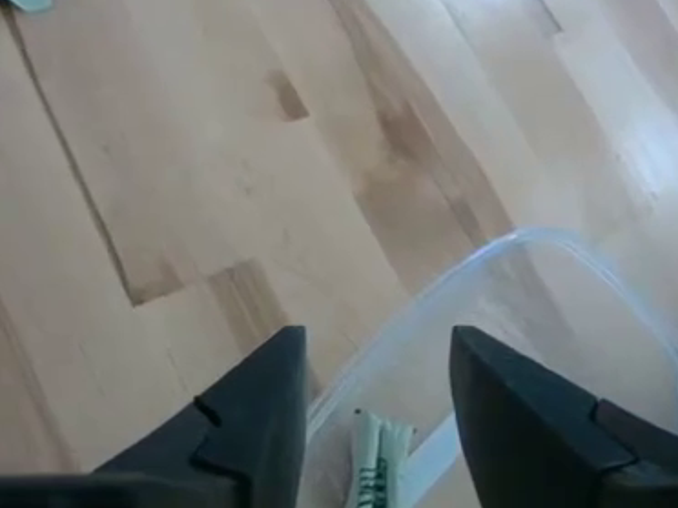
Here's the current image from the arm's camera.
camera-to-pixel (119,181) distance (centimeters) ... 19.8
camera-to-wrapper at (372,483) distance (centimeters) ... 18.0
camera-to-pixel (33,17) distance (centimeters) ... 20.9
camera-to-pixel (197,173) distance (centimeters) ... 20.7
camera-to-pixel (600,290) distance (centimeters) ... 24.1
camera-to-pixel (469,294) distance (centimeters) ... 22.3
pixel (522,310) observed depth (centimeters) ... 22.7
pixel (600,290)–the wrapper at (372,483) distance (centimeters) ... 12.6
